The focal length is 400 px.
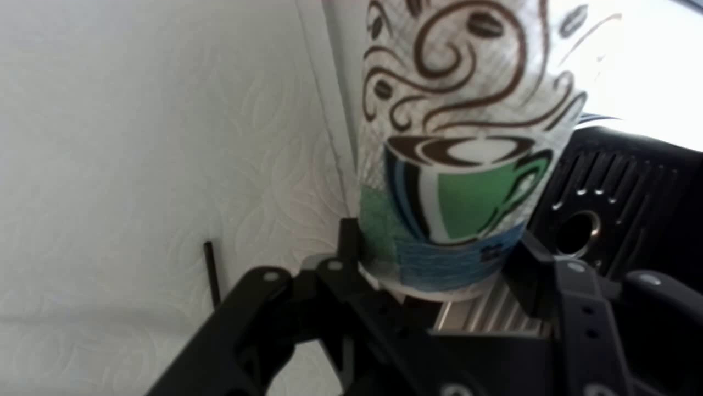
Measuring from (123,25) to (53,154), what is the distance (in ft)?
0.19

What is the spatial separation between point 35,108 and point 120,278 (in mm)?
78

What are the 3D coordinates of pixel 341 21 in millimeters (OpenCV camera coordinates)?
(-6, -77, 173)

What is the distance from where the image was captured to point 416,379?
7.1 cm

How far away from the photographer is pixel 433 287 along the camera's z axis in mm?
136

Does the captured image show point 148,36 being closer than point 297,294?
No

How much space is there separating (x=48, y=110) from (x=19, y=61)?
0.02m

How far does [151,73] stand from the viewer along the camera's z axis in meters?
0.16

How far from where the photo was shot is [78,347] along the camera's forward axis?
189mm

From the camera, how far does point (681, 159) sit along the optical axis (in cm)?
20.3

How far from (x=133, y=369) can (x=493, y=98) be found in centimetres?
21.0

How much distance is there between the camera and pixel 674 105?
0.24m

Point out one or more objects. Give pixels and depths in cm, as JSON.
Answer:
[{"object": "embossed paper sheet", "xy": [164, 137], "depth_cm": 16.9}]

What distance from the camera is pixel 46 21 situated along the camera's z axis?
0.476ft

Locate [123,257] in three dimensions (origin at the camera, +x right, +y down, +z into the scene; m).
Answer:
(-0.103, 0.026, 0.181)

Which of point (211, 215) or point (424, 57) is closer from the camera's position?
point (424, 57)

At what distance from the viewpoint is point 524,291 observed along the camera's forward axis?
14.1cm

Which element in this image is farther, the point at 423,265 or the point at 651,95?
the point at 651,95
